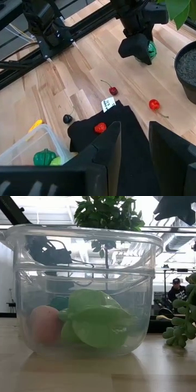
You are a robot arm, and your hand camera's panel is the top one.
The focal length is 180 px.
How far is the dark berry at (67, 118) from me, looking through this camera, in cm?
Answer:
From where the picture was taken, the dark berry at (67, 118) is about 47.3 centimeters away.
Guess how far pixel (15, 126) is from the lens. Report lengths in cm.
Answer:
From the lens, pixel (15, 126) is about 55.7 centimeters away.
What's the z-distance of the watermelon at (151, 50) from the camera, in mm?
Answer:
The z-distance from the camera to the watermelon at (151, 50) is 446 millimeters.
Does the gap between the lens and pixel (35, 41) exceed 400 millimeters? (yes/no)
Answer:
yes
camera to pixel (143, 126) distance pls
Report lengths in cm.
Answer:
Along the camera's viewing axis, pixel (143, 126) is 38.9 centimeters out.
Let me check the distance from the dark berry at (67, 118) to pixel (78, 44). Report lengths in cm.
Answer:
As the crow flies, the dark berry at (67, 118) to pixel (78, 44) is 30.6 centimeters.
